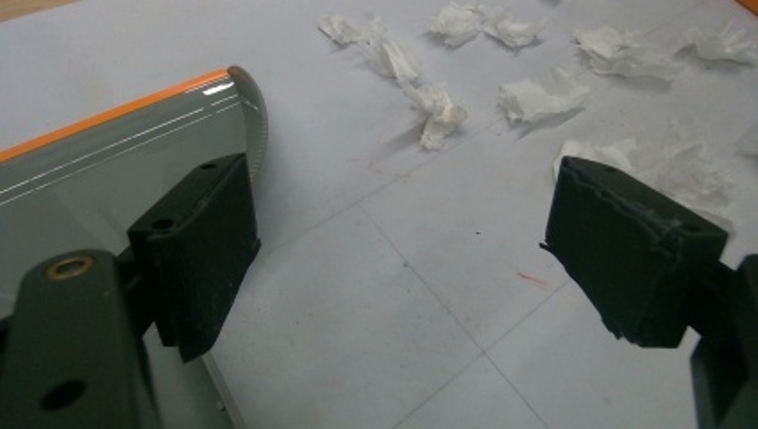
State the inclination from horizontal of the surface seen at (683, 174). about 71°
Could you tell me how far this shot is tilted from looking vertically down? about 33°
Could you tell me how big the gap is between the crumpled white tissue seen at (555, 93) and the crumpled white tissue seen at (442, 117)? about 3 centimetres
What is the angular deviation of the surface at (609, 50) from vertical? about 85°
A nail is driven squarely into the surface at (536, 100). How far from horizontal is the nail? about 81°
